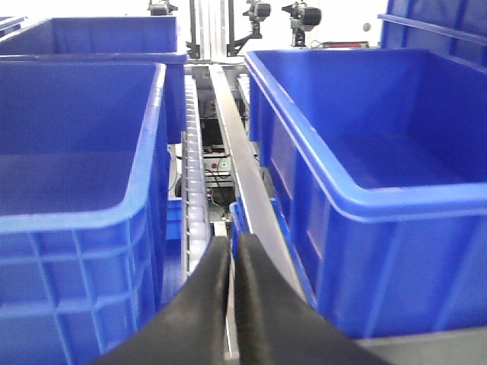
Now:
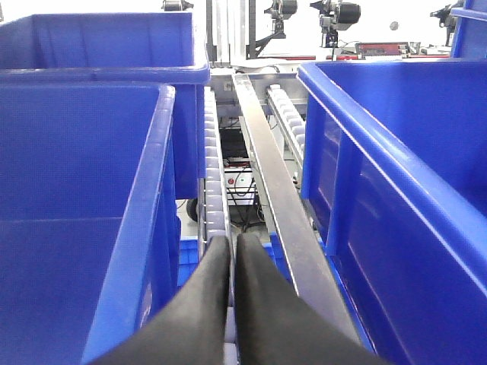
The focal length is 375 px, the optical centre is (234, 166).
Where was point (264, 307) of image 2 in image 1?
on the gripper
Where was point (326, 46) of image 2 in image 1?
[296, 45]
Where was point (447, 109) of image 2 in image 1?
[342, 81]
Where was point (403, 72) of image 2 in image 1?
[312, 56]
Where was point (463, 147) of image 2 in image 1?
[356, 108]
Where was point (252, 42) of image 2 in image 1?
[231, 41]
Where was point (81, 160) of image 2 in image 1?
[105, 112]
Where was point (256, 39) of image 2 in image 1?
[235, 39]
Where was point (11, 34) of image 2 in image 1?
[39, 32]
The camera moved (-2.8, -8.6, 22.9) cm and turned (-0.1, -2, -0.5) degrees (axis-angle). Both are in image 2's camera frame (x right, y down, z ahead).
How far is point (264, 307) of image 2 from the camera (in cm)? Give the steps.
Match in image 1: it moves with the camera, so can't triangulate
Estimated depth ≈ 7.7 cm
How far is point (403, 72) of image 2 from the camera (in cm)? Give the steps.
Match in image 1: (312, 56)
Lens distortion: small
Corrected for the turn = (312, 56) rotated by (0.1, 2, 0.5) degrees = (327, 55)
Shift in x = 327 − 403 = -76 px
Pixels from centre = 327 − 234 = 93 px
Depth = (focal length × move right − pixels from centre × move ahead) ÷ shift = (375 × (-2.8) − 93 × 22.9) ÷ (-76) = (-1050 − 2129.7) ÷ (-76) = -3179.7 ÷ (-76) = 41.8 cm
